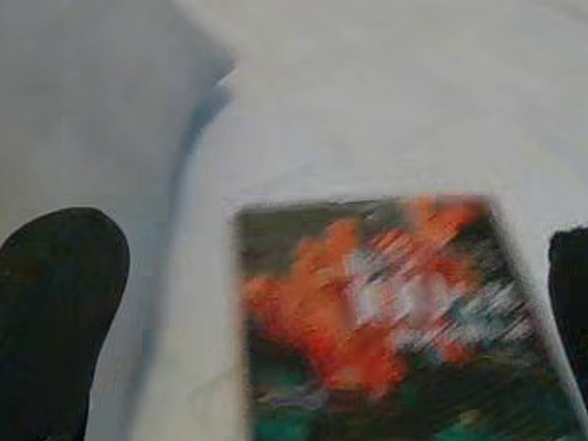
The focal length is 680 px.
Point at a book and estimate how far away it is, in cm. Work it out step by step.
Position in the image: (410, 378)
Edges: (249, 411), (568, 393)
Span in the image = √((568 − 249)² + (411 − 393)²) = 320 px
Physical span ≈ 13.4 cm
Distance = focal length × physical span ÷ span in the image = 680 × 13.4 ÷ 320 = 28.5 cm
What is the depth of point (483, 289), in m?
0.324
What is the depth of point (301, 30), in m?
0.511
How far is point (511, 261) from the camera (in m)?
0.341
